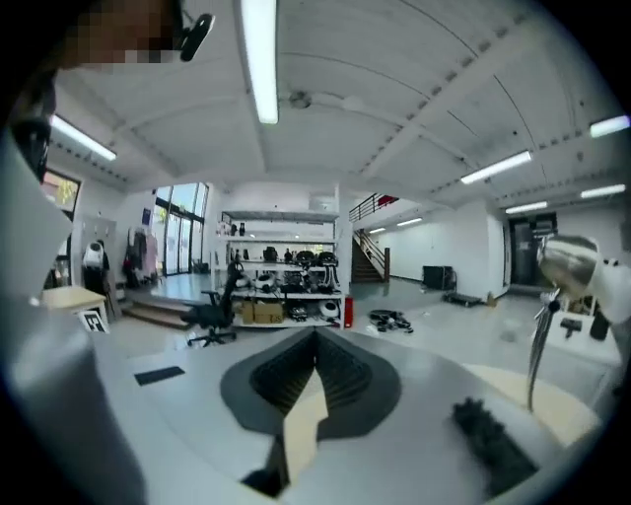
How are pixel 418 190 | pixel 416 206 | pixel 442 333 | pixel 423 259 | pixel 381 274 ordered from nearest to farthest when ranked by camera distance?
pixel 442 333
pixel 418 190
pixel 416 206
pixel 423 259
pixel 381 274

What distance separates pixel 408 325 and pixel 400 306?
1.112 meters

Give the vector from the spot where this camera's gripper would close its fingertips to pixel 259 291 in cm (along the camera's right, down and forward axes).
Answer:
(-87.4, 50.7, 199.0)

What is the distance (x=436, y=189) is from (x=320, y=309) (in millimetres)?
3997

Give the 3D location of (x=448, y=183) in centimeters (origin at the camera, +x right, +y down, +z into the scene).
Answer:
(306.4, -166.3, 268.4)

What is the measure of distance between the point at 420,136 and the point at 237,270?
3.086 meters

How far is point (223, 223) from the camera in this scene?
6.659 feet

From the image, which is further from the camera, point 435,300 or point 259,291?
point 435,300

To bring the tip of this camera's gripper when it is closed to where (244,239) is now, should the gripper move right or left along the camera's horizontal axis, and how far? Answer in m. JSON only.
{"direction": "left", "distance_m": 1.123}

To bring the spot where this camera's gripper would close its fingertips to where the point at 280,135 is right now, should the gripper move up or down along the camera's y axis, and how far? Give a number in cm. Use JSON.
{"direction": "up", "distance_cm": 178.7}

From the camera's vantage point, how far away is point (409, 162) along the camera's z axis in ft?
7.384

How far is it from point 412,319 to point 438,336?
72.2 centimetres

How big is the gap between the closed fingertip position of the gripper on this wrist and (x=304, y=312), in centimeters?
235.1

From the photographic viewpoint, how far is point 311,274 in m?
2.427

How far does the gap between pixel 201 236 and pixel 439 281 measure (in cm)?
997.7

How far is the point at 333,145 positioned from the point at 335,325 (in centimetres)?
291.5

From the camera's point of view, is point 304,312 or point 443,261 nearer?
point 304,312

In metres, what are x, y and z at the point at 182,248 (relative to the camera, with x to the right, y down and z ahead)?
(-6.211, -0.269, 5.410)

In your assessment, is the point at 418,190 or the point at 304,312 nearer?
the point at 304,312

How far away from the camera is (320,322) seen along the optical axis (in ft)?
7.272

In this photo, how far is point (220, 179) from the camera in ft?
7.896

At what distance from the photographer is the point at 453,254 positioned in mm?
3621

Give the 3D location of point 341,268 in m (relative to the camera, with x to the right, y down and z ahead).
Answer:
(0.375, 0.246, 2.432)

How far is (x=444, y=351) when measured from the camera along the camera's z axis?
4.630ft

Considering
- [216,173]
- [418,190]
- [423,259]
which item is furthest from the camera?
[423,259]

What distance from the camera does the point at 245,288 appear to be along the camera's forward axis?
2.143 m

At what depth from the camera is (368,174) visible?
8.647ft
